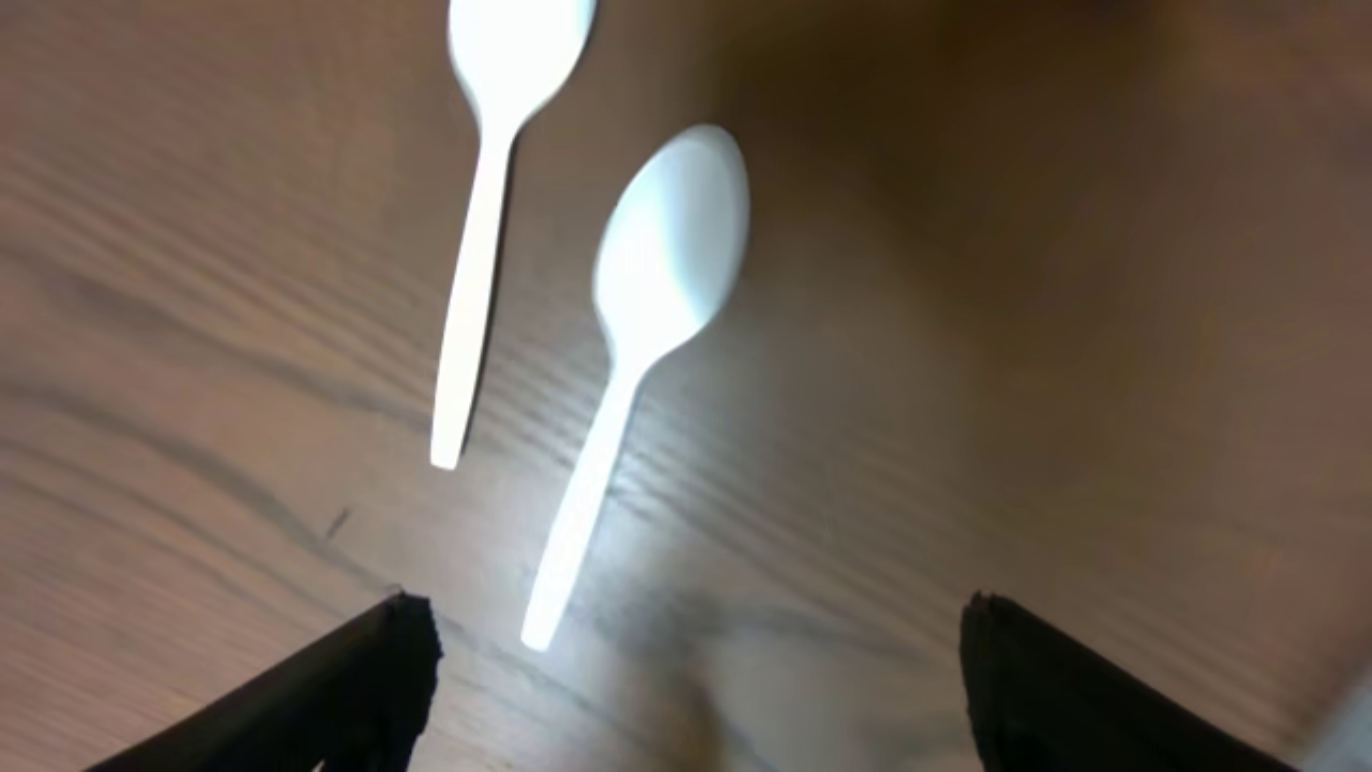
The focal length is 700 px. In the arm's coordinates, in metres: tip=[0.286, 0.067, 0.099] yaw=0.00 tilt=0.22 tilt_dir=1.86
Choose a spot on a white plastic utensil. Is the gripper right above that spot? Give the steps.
White plastic utensil: pixel (674, 239)
Where the gripper would land: (713, 408)
Gap right in the picture ≈ -0.012 m
Gap up in the picture ≈ 0.049 m
Picture right, in the arm's axes = (cos(yaw), sin(yaw)) = (cos(0.00), sin(0.00)) = (1.000, 0.000)
Picture up, in the arm's axes = (-sin(yaw), cos(yaw)) = (0.000, 1.000)
Move = gap right × picture right + gap up × picture up = -0.012 × (1.000, 0.000) + 0.049 × (0.000, 1.000) = (-0.012, 0.049) m
New position = tip + move = (0.286, 0.067) + (-0.012, 0.049) = (0.274, 0.116) m
Distance to move = √((-0.012)² + 0.049²) = 0.050 m
Lined up (within 0.02 m)? 0.050 ≥ 0.02, so no
